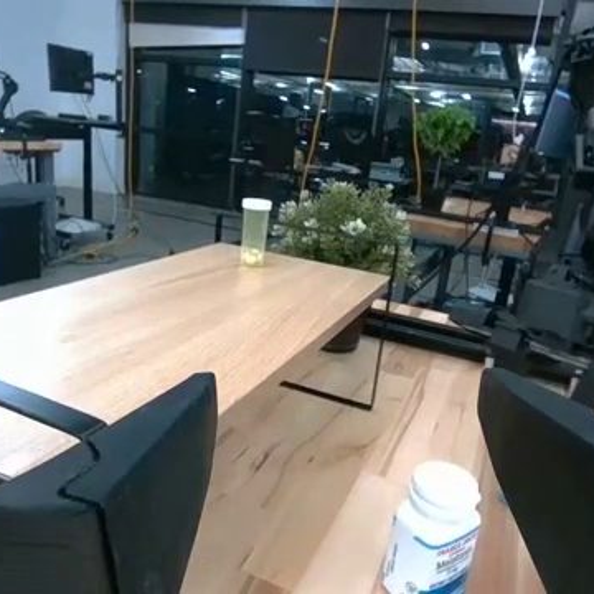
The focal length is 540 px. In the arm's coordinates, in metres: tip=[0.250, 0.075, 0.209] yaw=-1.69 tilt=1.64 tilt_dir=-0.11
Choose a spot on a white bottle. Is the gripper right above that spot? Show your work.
White bottle: pixel (438, 518)
Where the gripper would land: below the picture
Offset right in the picture: about 0.090 m
Offset up in the picture: about 0.165 m
Picture right, in the arm's axes = (cos(yaw), sin(yaw)) = (cos(-1.69), sin(-1.69)) = (-0.119, -0.993)
Picture up, in the arm's axes = (-sin(yaw), cos(yaw)) = (0.993, -0.119)
Move = offset right * picture right + offset up * picture up = 0.090 * (-0.119, -0.993) + 0.165 * (0.993, -0.119) = (0.153, -0.109) m
New position = tip + move = (0.250, 0.075) + (0.153, -0.109) = (0.403, -0.034) m
Distance to move = sqrt(0.153^2 + (-0.109)^2) = 0.188 m
Lined up (within 0.02 m)? 0.188 >= 0.02, so no
